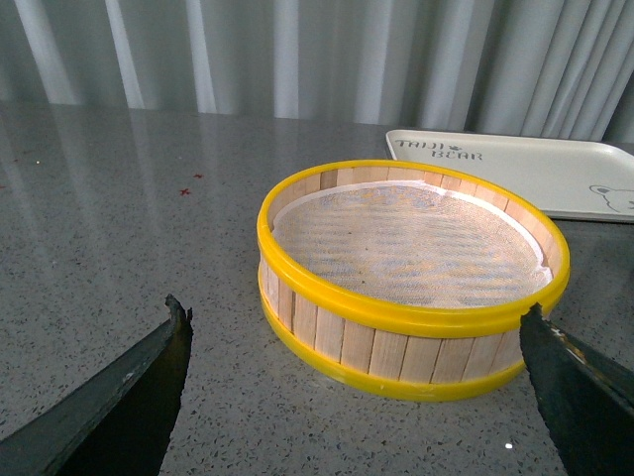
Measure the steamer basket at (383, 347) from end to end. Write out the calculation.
Real size ≈ 17.3 cm
Opposite edges: (261, 251), (550, 309)
Size in the image = √((550 - 261)² + (309 - 251)²) = 295 px
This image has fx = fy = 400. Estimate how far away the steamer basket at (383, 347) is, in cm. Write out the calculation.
Distance = focal length · real size / size in the image = 400 · 17.3 / 295 = 23.5 cm
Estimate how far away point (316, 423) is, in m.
0.219
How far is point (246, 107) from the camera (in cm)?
75.3
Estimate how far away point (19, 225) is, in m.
0.379
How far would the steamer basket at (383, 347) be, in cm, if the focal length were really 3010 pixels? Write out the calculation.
Distance = focal length · real size / size in the image = 3010 · 17.3 / 295 = 176.5 cm
